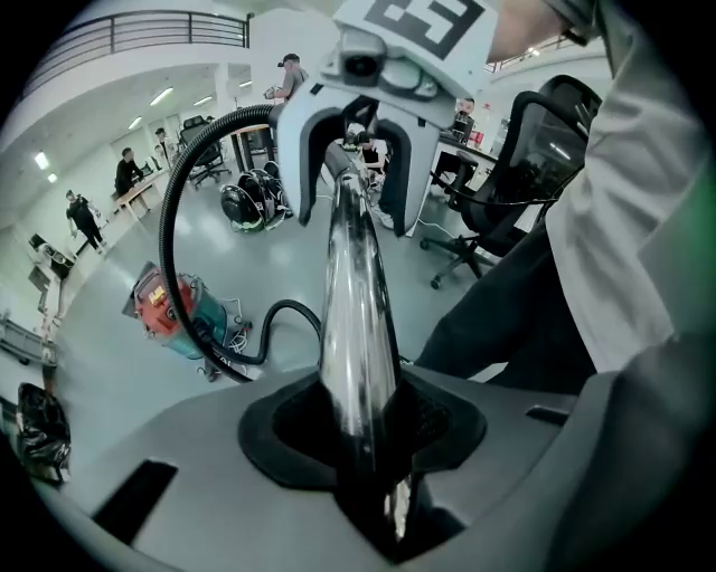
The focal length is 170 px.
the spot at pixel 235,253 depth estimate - 111.9 centimeters
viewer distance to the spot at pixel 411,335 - 85.6 centimeters
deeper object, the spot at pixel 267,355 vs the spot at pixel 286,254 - the spot at pixel 286,254
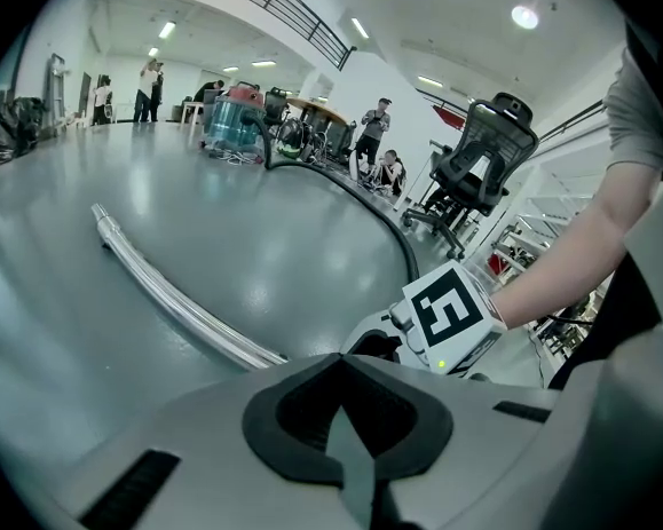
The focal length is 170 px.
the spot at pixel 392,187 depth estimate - 266.4 centimeters
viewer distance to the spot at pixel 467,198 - 94.5 centimeters
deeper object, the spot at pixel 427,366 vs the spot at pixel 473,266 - the spot at pixel 473,266
